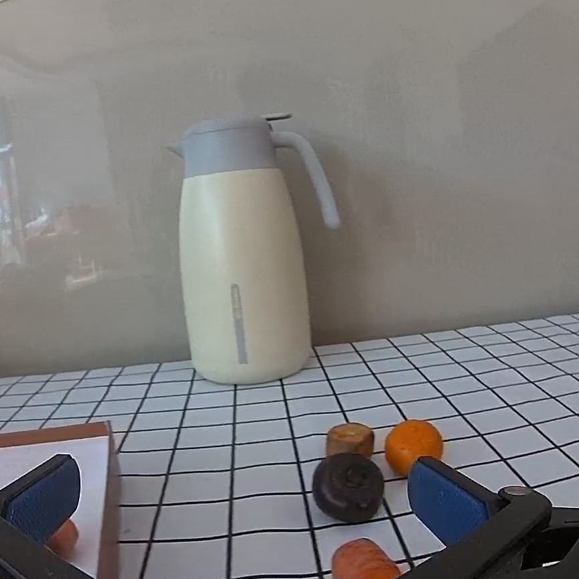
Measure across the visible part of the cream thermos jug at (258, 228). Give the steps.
Actual size ~ 27.0 cm
Edge pixels: (248, 117), (273, 381)
Apparent size = sqrt((273 - 248)**2 + (381 - 117)**2) = 265 px
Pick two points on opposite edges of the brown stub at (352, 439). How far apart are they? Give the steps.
Actual size ~ 3.3 cm
Edge pixels: (326, 439), (374, 439)
Apparent size = 374 - 326 = 48 px
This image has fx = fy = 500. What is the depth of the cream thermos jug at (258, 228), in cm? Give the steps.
Depth = focal length * actual size / apparent size = 500 * 27.0 / 265 = 50.9 cm
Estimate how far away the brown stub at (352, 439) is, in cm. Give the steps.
Depth = focal length * actual size / apparent size = 500 * 3.3 / 48 = 34.4 cm
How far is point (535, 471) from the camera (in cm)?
28.6
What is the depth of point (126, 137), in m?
0.590
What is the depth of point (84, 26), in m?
0.552
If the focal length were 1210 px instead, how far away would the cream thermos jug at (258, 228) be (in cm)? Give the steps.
Depth = focal length * actual size / apparent size = 1210 * 27.0 / 265 = 123.3 cm
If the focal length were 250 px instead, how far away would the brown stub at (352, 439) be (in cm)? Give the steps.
Depth = focal length * actual size / apparent size = 250 * 3.3 / 48 = 17.2 cm
